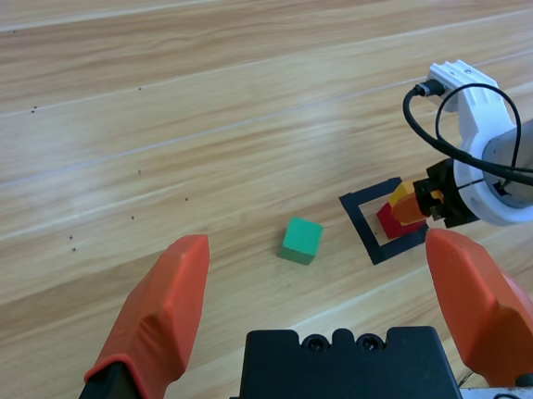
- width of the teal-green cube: 39mm
